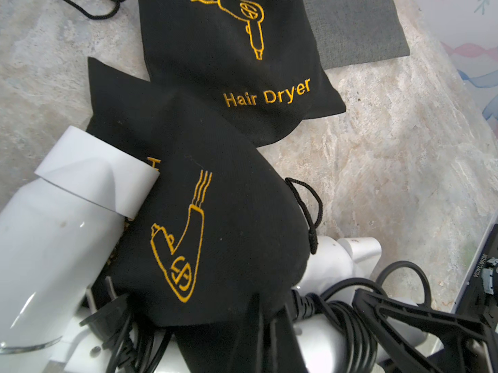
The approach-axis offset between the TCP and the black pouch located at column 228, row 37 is 15.3 cm.
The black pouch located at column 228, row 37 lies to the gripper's left.
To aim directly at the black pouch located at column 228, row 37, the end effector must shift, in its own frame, up.
